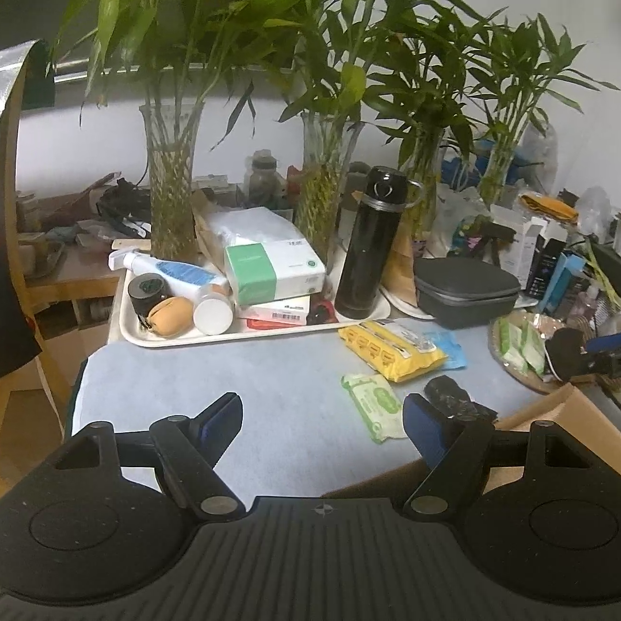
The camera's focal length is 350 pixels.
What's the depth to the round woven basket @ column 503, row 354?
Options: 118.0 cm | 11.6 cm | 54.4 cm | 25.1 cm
54.4 cm
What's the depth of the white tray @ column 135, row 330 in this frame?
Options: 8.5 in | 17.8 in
17.8 in
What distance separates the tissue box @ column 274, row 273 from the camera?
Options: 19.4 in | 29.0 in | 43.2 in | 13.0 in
19.4 in
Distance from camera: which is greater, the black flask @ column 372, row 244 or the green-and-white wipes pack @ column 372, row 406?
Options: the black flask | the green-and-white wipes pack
the black flask
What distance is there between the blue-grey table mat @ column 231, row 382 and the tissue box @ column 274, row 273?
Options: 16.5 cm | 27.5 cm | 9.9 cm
16.5 cm
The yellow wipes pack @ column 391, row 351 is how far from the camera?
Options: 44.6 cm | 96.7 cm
44.6 cm
